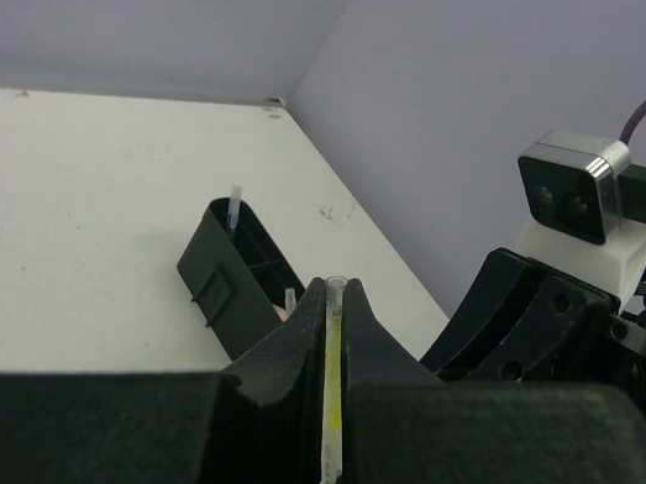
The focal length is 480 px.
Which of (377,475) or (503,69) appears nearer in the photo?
(377,475)

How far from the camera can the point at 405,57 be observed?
31.57 inches

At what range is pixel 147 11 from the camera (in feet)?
2.14

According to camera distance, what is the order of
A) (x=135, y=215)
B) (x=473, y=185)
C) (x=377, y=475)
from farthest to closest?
(x=473, y=185) > (x=135, y=215) > (x=377, y=475)

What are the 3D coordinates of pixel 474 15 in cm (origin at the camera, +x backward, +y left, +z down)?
(-71.4, -23.3, -34.8)

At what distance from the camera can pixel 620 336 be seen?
180 millimetres

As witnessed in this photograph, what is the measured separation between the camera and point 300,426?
0.06m

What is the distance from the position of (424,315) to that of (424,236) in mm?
151

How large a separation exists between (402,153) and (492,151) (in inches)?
6.41

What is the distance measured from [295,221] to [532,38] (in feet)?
1.42

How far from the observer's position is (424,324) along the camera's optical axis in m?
0.72

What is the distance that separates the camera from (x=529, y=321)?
7.42 inches

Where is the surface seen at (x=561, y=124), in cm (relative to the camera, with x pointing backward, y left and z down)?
(-65.4, -33.8, -16.7)

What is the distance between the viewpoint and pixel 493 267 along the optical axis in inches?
8.48

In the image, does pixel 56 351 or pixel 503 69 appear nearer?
pixel 56 351

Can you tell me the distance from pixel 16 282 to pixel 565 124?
678 millimetres

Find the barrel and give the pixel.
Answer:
[331,362]

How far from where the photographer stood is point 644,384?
0.22m
